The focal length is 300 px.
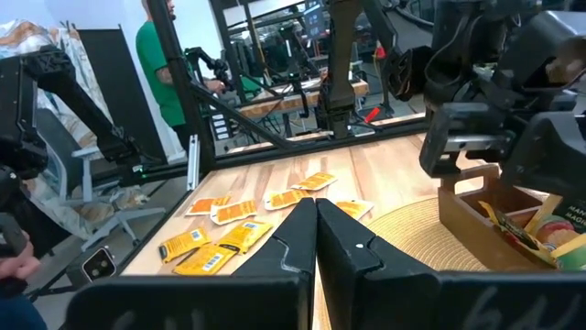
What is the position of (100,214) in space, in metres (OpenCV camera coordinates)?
(-1.744, 0.468, 2.695)

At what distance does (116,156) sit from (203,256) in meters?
0.565

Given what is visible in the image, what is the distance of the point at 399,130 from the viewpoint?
741mm

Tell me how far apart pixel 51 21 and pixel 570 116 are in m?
4.344

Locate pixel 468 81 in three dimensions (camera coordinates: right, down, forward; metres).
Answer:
(0.164, -0.075, 0.271)

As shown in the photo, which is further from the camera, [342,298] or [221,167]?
[221,167]

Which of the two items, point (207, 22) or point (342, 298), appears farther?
point (207, 22)

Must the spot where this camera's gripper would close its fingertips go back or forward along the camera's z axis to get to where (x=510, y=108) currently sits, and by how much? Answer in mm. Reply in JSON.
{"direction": "forward", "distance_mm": 106}

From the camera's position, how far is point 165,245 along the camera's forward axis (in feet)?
1.569

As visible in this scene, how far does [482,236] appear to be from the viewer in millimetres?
295

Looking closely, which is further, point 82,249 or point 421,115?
point 82,249

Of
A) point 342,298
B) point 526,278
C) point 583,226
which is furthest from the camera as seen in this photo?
point 583,226

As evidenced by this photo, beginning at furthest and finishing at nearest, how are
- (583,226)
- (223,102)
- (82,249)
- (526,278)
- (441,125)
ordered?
(82,249), (223,102), (583,226), (441,125), (526,278)

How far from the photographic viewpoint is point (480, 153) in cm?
22.7

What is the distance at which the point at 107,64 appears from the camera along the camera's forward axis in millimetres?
3074

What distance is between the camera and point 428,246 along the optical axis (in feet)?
1.145

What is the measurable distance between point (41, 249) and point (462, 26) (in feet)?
10.374

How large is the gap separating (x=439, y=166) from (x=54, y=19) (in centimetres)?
427.3

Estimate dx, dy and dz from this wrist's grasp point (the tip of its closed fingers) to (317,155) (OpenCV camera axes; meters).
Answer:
(0.056, -0.037, 0.639)

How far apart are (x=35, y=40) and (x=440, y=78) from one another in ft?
10.432

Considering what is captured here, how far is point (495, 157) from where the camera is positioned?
0.740ft

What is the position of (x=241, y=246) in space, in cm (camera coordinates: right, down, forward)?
(-7.2, 12.0, 43.0)

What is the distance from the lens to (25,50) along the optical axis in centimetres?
232.4

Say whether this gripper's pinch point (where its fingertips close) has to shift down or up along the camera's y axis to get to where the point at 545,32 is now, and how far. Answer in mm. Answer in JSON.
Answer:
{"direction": "up", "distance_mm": 109}

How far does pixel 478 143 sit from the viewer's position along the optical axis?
0.701 feet

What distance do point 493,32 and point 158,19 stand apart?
0.674 meters

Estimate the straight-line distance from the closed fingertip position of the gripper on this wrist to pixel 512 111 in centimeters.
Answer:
19.2
